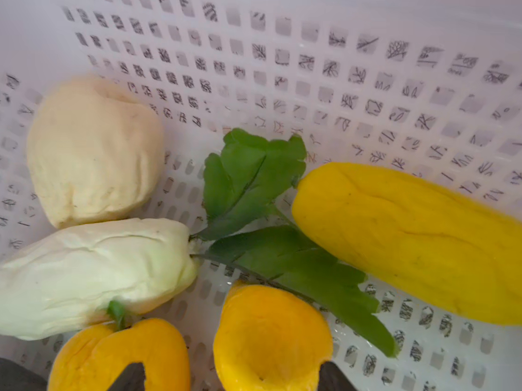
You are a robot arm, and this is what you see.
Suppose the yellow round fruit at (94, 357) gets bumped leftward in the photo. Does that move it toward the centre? no
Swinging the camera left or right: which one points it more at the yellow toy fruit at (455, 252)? right
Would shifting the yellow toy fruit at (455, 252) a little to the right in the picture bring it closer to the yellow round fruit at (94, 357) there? no
